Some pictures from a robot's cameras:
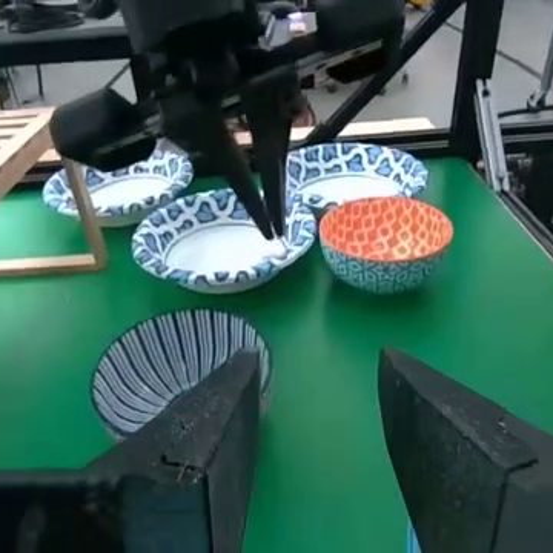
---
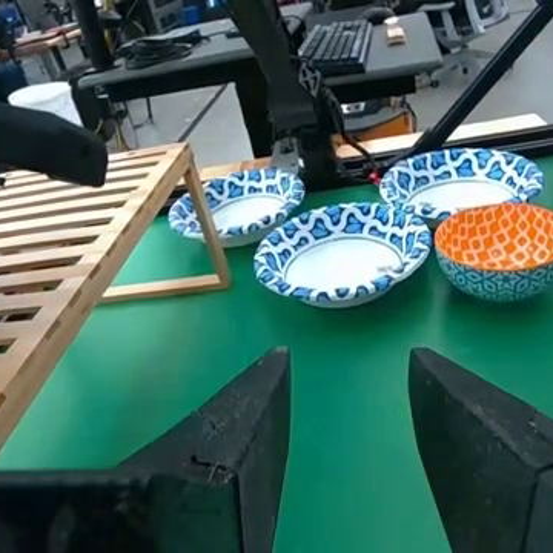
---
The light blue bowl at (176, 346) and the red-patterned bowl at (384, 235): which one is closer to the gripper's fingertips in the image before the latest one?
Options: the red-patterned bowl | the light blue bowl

the light blue bowl

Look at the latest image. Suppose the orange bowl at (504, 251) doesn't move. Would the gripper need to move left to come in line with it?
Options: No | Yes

No

